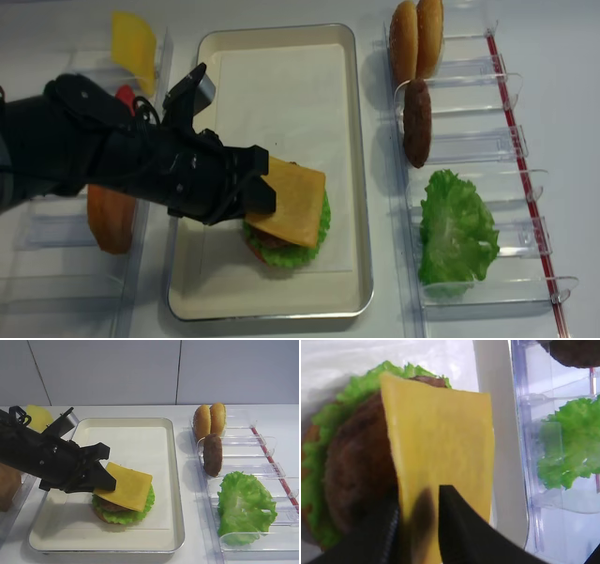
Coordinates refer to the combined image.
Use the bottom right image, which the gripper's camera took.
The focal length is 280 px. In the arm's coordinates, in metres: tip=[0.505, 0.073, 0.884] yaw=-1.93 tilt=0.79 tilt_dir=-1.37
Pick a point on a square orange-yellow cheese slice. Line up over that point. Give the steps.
Square orange-yellow cheese slice: at (436, 441)
Where the gripper would land: (422, 505)
Offset right in the picture ≈ 0.005 m
Offset up in the picture ≈ 0.026 m
Picture right, in the arm's axes = (cos(yaw), sin(yaw)) = (cos(-1.93), sin(-1.93)) = (-0.352, -0.936)
Picture up, in the arm's axes = (-sin(yaw), cos(yaw)) = (0.936, -0.352)
Move = offset right * picture right + offset up * picture up = 0.005 * (-0.352, -0.936) + 0.026 * (0.936, -0.352) = (0.023, -0.014) m
Goal = tip + move = (0.505, 0.073) + (0.023, -0.014) = (0.528, 0.059) m
Length of the move = sqrt(0.023^2 + (-0.014)^2) = 0.027 m
Already lined up (within 0.02 m)? 0.027 >= 0.02, so no
